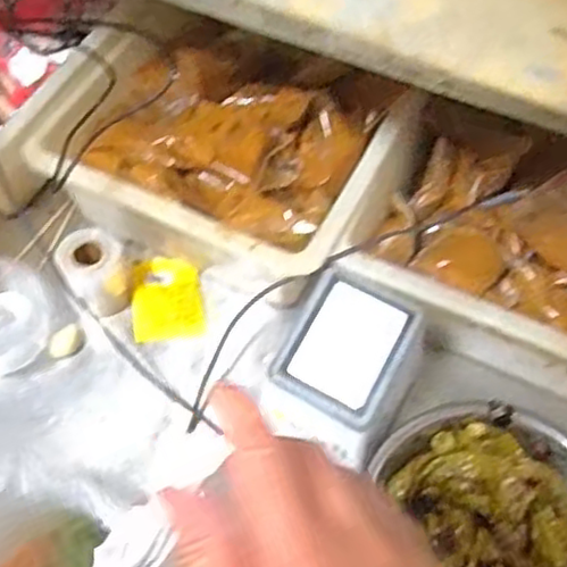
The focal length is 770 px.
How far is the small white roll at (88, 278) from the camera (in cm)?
65.9
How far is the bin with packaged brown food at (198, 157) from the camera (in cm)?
69.5
